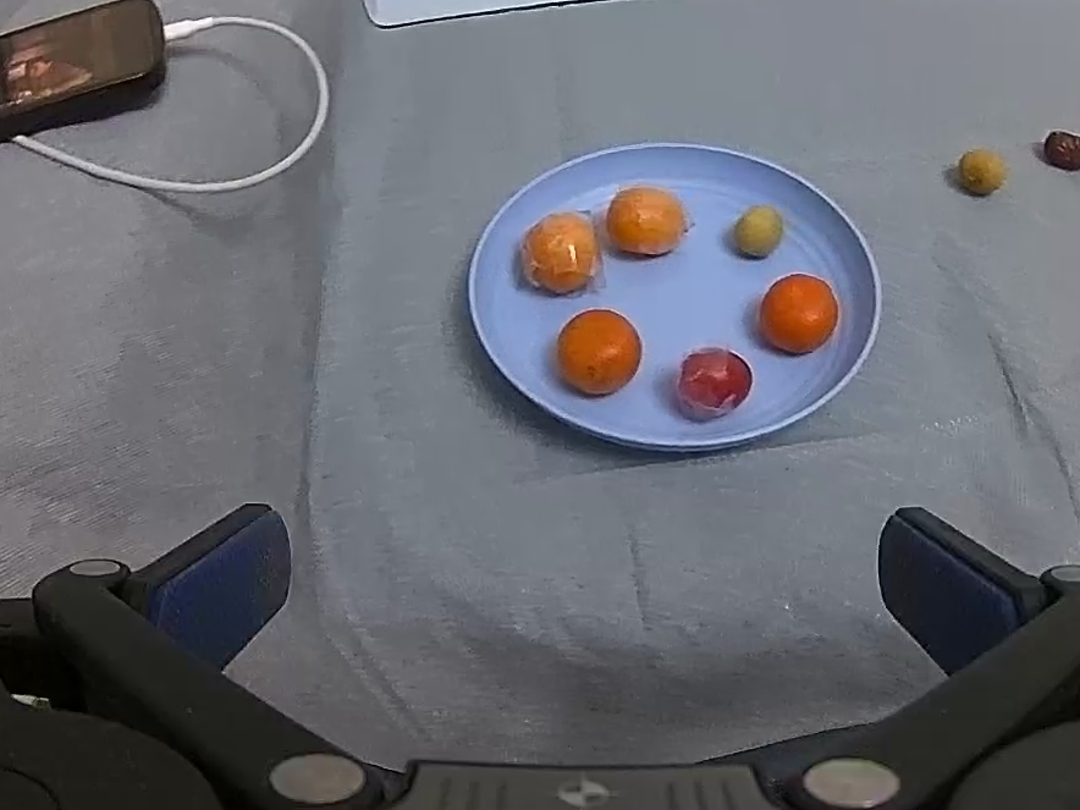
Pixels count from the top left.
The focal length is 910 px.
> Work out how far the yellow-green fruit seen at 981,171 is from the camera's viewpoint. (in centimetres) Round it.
Approximately 50 centimetres
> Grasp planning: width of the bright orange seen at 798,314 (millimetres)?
Approximately 39 millimetres
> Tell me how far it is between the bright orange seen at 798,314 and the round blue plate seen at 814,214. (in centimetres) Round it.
Approximately 8 centimetres
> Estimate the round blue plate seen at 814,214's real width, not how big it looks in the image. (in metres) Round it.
Approximately 0.20 metres
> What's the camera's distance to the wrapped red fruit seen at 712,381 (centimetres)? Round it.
Approximately 39 centimetres
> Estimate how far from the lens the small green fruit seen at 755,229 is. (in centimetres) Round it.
Approximately 46 centimetres
